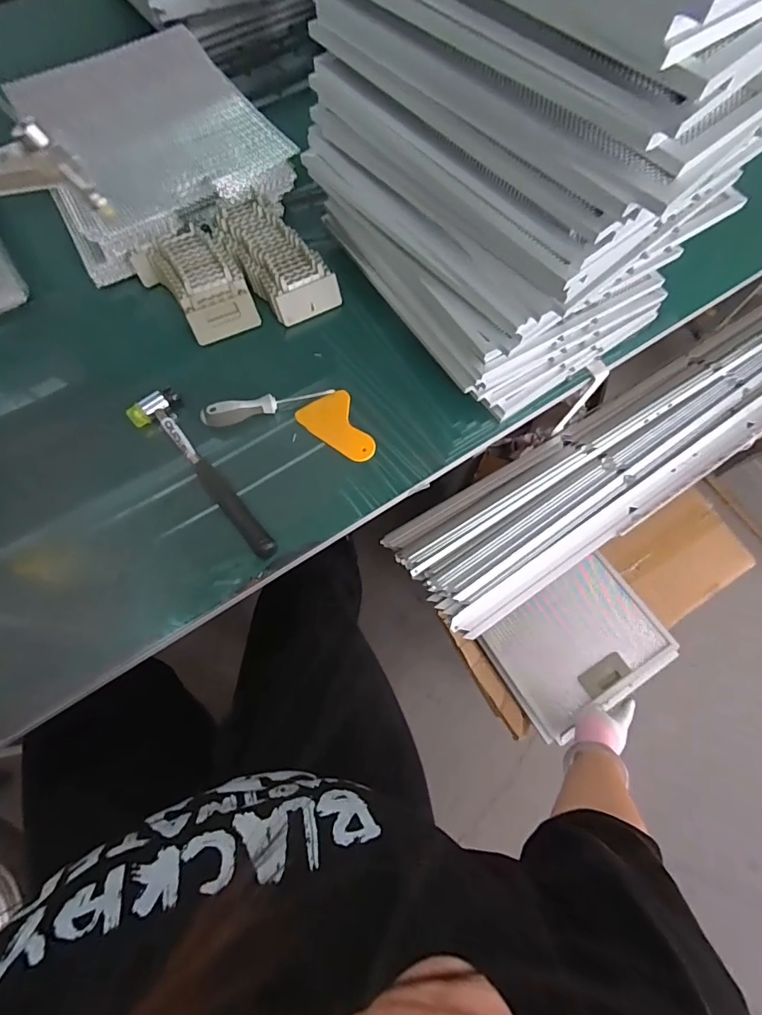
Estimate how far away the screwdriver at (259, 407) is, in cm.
56.8
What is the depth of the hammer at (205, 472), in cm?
53.7
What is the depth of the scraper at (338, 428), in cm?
57.8
